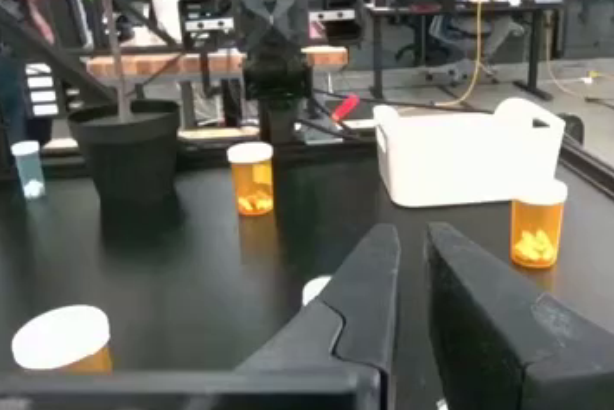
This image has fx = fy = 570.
Operator: Project the fingertip-to-white cap seen at (64,334) vector onto the approach axis: how long is it (cm)? Just the number.
Robot: 14.5
Operator: In which lateral direction, left or right, does the white cap seen at (64,334) sit relative to the gripper?
Robot: left
